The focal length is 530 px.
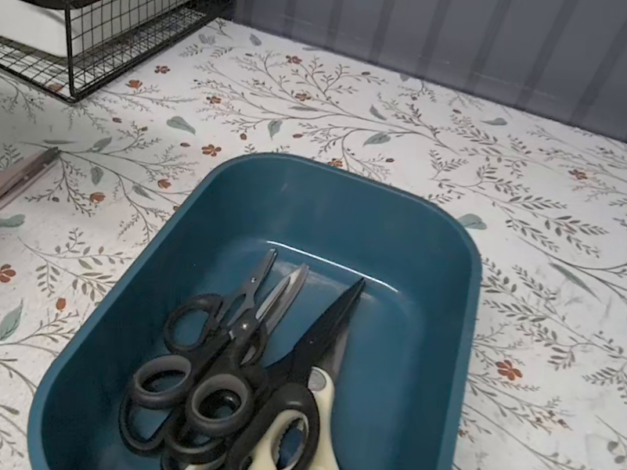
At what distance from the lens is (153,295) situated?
282mm

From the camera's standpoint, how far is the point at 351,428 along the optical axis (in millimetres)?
291

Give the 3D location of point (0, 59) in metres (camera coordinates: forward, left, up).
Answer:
(0.506, 0.315, 0.163)

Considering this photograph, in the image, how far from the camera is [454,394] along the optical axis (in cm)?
24.0

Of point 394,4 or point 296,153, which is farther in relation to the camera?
point 394,4

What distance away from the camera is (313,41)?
666 millimetres

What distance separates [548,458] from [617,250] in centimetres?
21.0

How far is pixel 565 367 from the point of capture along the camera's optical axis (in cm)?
35.6

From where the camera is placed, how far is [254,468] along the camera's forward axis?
0.240m

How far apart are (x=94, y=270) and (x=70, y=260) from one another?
1.9cm

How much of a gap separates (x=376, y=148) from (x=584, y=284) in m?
0.200

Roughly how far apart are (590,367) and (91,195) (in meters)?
0.368

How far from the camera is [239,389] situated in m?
0.260

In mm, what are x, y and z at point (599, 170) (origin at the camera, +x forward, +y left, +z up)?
(543, -259, 52)

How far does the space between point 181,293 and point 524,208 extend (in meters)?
0.306

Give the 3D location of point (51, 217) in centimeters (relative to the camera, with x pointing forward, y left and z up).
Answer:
(37.2, 19.7, 1.2)

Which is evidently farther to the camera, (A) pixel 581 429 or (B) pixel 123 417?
(A) pixel 581 429

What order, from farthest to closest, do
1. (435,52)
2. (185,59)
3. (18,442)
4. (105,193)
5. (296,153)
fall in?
(435,52)
(185,59)
(296,153)
(105,193)
(18,442)

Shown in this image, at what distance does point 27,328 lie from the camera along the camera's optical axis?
0.300m

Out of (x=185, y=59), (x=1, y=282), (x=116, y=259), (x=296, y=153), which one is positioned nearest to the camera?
(x=1, y=282)

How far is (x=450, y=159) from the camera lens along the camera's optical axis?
20.31 inches

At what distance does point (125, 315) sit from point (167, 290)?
41mm

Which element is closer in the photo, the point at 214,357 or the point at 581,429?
the point at 214,357
